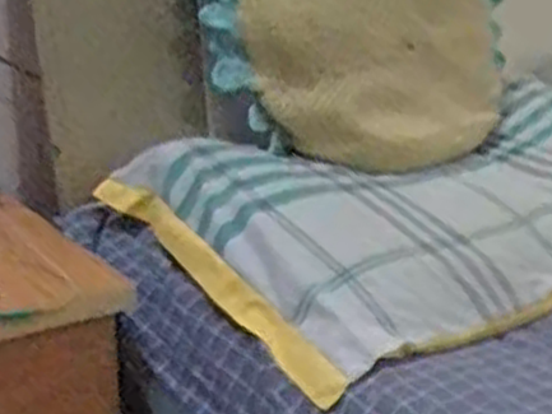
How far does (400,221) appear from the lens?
995 mm

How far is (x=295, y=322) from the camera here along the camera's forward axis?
88.5 cm

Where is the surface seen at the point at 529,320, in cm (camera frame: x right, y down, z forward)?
(26.6, 11.8, 96.5)

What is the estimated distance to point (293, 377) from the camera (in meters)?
0.845

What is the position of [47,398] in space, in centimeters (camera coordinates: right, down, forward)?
(-20.4, 17.5, 88.9)

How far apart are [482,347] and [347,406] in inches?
6.79

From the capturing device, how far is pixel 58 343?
0.893m

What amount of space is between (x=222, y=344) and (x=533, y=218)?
1.368 feet

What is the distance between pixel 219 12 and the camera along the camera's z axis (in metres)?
1.306

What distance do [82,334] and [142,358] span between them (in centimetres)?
6.4

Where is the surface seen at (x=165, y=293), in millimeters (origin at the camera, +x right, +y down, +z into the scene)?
(-109, 88, 973)

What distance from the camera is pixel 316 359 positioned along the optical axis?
85.0 centimetres

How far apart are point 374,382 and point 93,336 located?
271mm

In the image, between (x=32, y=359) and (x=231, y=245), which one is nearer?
(x=32, y=359)

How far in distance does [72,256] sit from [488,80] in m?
0.662

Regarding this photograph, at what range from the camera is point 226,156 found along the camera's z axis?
3.652 ft

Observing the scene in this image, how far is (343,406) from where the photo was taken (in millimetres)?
803

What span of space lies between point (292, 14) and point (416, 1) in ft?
0.525

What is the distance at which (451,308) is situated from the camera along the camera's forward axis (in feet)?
3.066

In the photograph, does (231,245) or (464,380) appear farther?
(231,245)
